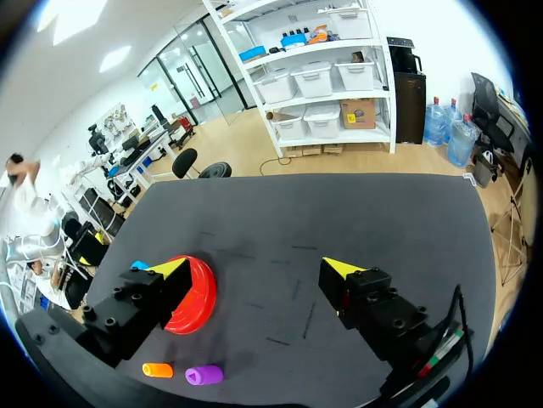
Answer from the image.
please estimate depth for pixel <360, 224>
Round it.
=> Estimated at 27 centimeters.
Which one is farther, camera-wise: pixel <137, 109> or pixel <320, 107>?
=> The farther one is pixel <137, 109>.
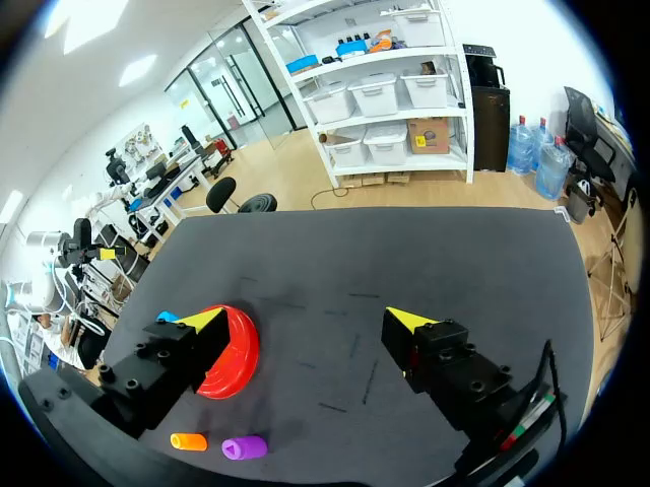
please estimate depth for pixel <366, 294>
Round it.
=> Estimated at 29 centimeters.
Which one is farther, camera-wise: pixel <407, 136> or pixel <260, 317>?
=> The farther one is pixel <407, 136>.
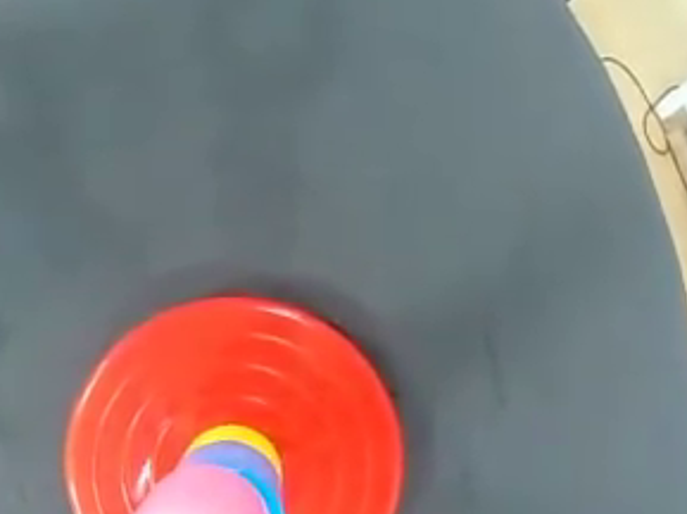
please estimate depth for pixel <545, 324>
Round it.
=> Estimated at 28 centimeters.
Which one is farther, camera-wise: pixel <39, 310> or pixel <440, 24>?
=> The farther one is pixel <440, 24>.
